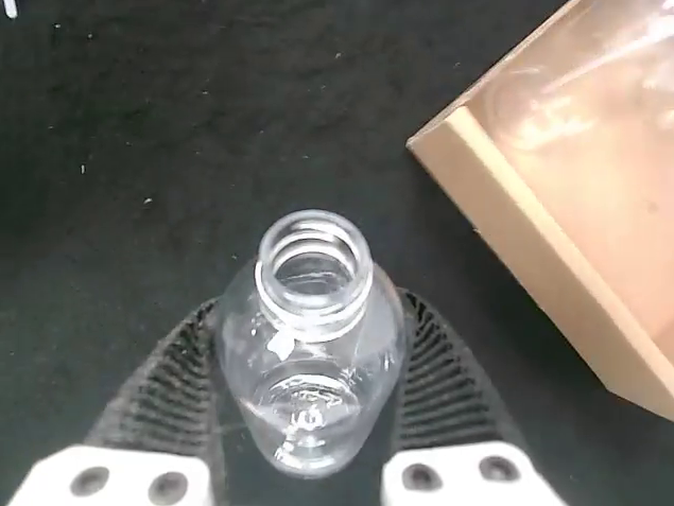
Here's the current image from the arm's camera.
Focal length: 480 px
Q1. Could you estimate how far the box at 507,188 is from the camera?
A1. About 6.4 inches.

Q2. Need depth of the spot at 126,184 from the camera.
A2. About 7.8 inches.

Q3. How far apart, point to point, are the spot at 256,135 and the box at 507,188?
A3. About 4.2 inches.

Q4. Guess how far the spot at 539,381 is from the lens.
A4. About 9.1 inches.

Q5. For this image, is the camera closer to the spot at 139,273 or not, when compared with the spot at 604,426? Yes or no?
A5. Yes.

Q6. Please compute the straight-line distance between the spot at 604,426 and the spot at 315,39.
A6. About 8.9 inches.

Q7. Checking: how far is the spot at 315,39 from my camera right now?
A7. About 8.2 inches.

